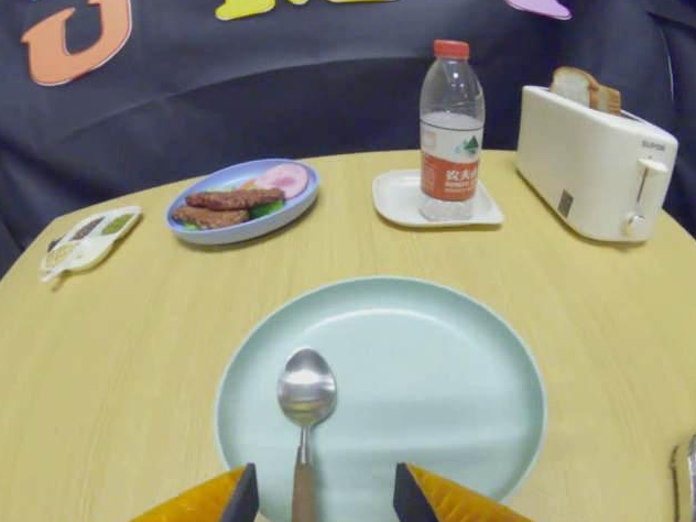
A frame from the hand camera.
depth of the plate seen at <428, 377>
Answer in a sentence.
The distance from the camera to the plate seen at <428, 377> comes out to 9.1 inches.
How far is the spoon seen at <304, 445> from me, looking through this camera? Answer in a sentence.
The spoon seen at <304, 445> has a depth from the camera of 7.2 inches.
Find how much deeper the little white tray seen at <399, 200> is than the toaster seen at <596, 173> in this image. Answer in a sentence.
The additional distance from the camera to the little white tray seen at <399, 200>, beyond the toaster seen at <596, 173>, is 5.7 inches.
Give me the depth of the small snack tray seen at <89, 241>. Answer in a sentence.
The camera sees the small snack tray seen at <89, 241> at a depth of 17.4 inches.
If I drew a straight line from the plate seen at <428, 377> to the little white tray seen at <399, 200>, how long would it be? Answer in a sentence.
Between the plate seen at <428, 377> and the little white tray seen at <399, 200>, the distance is 10.8 inches.
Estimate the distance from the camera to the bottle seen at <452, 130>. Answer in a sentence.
As far as I can tell, the bottle seen at <452, 130> is 12.3 inches from the camera.
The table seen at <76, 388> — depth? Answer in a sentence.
From where the picture was taken, the table seen at <76, 388> is about 9.5 inches away.
